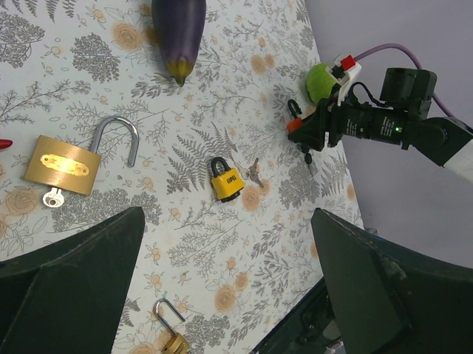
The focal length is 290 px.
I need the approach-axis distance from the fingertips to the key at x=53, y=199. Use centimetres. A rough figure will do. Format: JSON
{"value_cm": 10}
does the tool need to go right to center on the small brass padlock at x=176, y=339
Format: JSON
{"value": false}
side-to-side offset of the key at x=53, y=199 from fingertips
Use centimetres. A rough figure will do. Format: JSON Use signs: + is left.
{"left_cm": 19}
